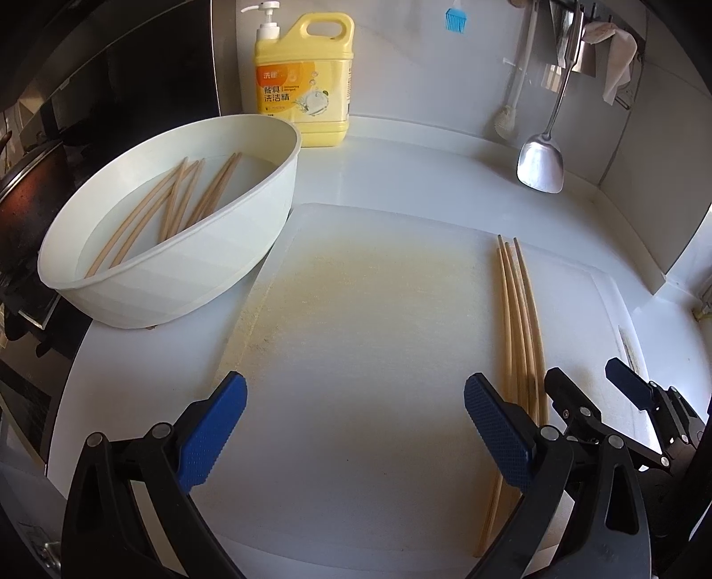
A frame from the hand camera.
The camera sees the brush at (507, 120) at a depth of 33 cm.
The depth of the metal spatula at (541, 165) exceeds that of the yellow dish soap bottle at (303, 80) by 4 cm.
Straight-line distance, the yellow dish soap bottle at (303, 80) to the point at (466, 210): 27 cm.
